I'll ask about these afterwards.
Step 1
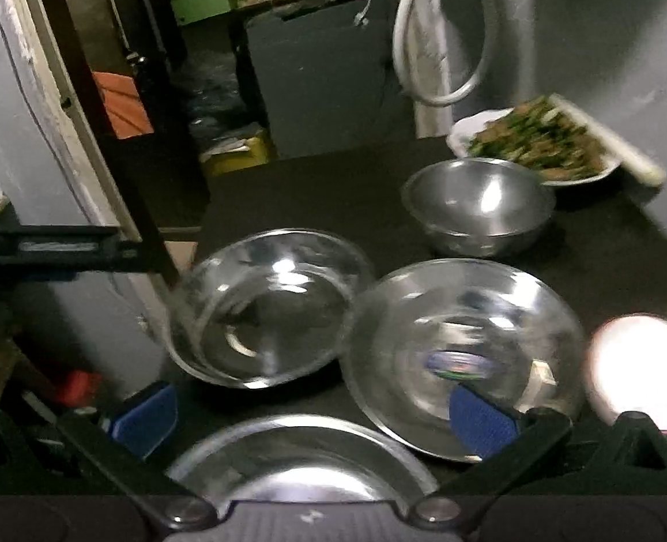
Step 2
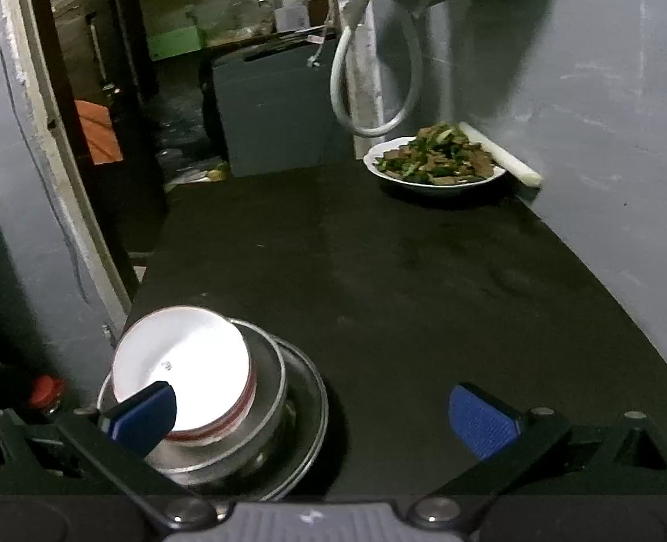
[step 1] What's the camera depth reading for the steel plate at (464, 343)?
The steel plate at (464, 343) appears at a camera distance of 28.9 centimeters.
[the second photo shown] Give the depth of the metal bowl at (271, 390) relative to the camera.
The distance from the camera to the metal bowl at (271, 390) is 25.7 centimeters.
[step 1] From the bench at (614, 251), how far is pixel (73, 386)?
The bench at (614, 251) and pixel (73, 386) sit about 129.0 centimeters from each other.
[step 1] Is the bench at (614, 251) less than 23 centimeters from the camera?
no
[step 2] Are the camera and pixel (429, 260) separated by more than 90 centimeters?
no
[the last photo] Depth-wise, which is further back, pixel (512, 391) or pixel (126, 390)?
Comparing pixel (126, 390) and pixel (512, 391), the more distant object is pixel (512, 391).
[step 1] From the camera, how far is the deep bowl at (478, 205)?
The deep bowl at (478, 205) sits 37.6 centimeters from the camera.
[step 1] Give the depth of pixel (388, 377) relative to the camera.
Pixel (388, 377) lies at roughly 27.7 centimeters from the camera.
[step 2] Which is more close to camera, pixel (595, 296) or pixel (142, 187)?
Weighing pixel (595, 296) against pixel (142, 187) for camera distance, the nearer is pixel (595, 296).
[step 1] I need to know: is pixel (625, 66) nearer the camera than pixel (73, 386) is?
yes
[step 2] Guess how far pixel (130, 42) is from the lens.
Measured from the camera, pixel (130, 42) is 157.4 centimeters away.
